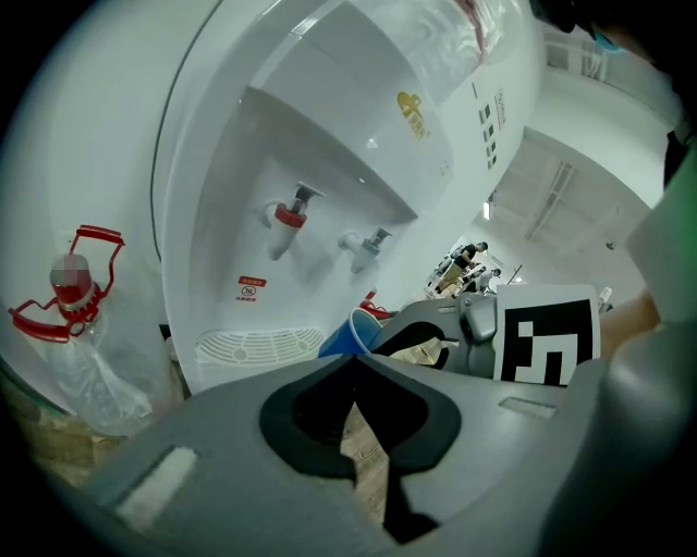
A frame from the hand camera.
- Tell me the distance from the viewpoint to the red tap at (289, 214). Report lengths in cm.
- Roughly 11.3cm
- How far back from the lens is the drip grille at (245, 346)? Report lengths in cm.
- Roughly 22.0cm
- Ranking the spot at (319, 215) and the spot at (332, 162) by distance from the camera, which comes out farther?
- The spot at (319, 215)
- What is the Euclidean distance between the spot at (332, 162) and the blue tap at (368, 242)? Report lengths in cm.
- Roughly 9.6cm
